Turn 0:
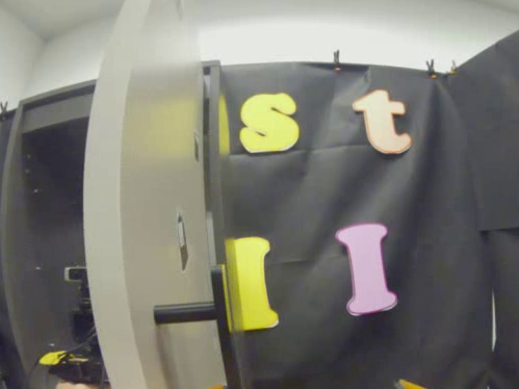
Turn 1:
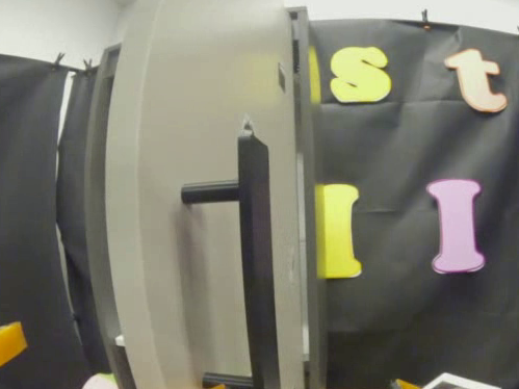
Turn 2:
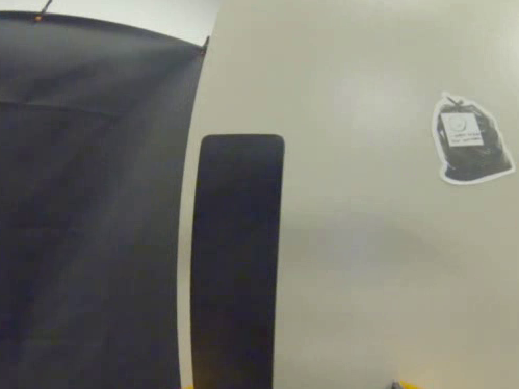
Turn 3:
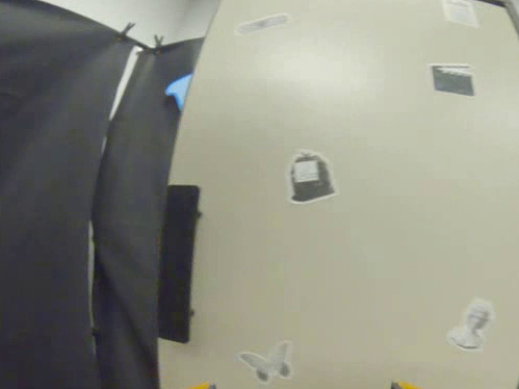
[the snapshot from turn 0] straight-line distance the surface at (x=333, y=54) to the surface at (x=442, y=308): 76 centimetres
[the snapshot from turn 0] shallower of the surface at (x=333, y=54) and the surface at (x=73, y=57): The surface at (x=333, y=54)
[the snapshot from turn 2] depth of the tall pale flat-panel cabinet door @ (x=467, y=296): 12 centimetres
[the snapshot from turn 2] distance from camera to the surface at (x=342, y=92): 16 centimetres
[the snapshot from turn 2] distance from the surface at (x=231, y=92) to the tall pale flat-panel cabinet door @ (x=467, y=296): 16 centimetres
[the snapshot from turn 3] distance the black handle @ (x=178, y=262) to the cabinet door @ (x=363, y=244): 15 centimetres
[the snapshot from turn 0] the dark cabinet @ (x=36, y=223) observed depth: 60 centimetres
